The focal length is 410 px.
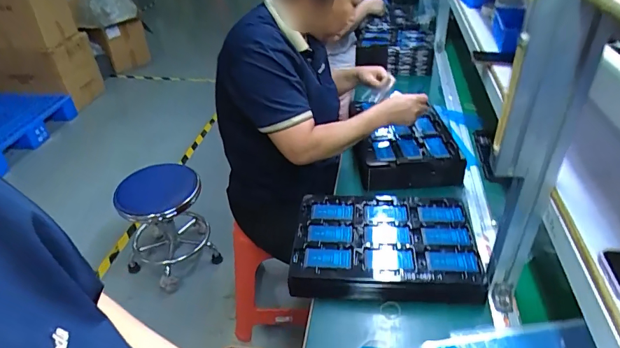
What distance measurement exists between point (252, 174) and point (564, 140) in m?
0.729

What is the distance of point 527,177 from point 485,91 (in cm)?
50.1

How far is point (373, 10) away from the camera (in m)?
1.594

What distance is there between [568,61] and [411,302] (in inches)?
17.18

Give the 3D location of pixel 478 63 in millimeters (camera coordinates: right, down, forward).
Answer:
(371, -243, 901)

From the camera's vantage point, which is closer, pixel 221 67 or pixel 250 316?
pixel 221 67

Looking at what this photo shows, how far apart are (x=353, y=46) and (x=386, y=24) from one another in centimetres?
15.7

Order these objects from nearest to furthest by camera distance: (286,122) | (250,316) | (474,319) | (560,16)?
(560,16) < (474,319) < (286,122) < (250,316)

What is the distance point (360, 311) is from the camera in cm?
70.5

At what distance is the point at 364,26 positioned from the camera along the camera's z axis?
166.9cm

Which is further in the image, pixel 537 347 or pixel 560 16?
pixel 537 347

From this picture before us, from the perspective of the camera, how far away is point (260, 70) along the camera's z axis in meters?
0.929

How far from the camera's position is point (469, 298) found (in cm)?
67.5

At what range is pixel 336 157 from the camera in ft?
3.394

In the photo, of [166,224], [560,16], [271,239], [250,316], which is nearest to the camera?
[560,16]

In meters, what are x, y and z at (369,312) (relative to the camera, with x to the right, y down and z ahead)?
(0.103, 0.237, 0.703)

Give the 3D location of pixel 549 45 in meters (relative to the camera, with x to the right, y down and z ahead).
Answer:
(0.273, -0.147, 0.466)

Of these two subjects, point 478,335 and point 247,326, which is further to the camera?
point 247,326

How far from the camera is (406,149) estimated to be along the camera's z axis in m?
1.011

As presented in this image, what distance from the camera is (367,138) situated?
977 millimetres

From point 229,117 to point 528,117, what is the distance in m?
0.707

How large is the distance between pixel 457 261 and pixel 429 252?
0.049m

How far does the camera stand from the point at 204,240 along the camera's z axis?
1.718m
